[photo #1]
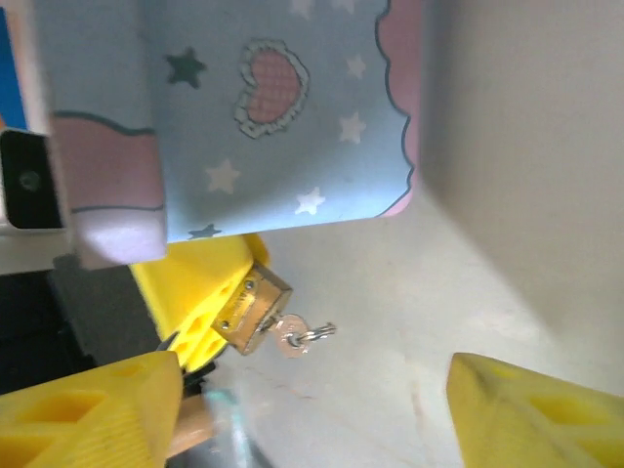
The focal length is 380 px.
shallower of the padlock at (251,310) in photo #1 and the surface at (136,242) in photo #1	surface at (136,242) in photo #1
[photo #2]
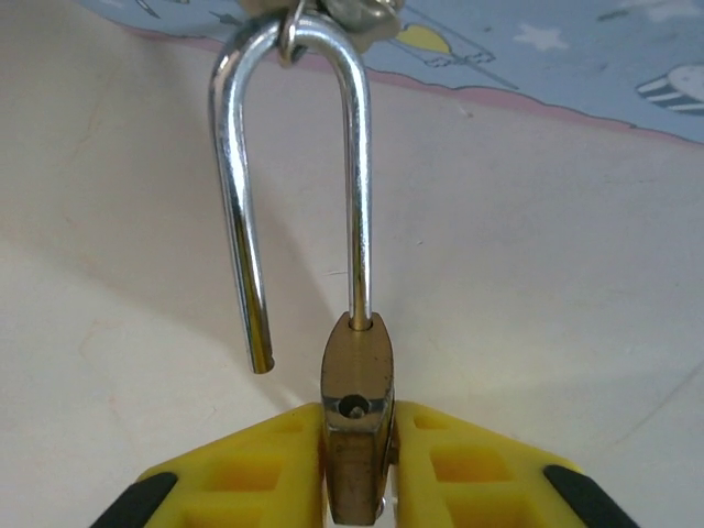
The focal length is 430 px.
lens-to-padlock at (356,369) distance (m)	0.082
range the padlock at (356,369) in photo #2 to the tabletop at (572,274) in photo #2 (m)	0.046
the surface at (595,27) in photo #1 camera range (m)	0.076
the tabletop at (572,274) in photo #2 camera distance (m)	0.085
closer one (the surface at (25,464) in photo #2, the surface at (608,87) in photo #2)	surface at (608,87) in photo #2
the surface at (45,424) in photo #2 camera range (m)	0.140
